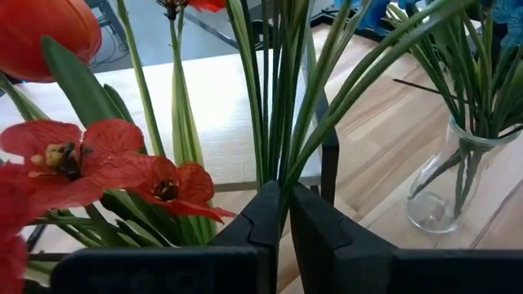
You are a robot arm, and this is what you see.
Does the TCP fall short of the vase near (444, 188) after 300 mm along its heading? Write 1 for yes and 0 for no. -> 0
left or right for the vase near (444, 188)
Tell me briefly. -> My answer: right.
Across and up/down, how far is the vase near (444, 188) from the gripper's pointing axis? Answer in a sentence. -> It's 182 mm right and 79 mm down in the gripper's frame.
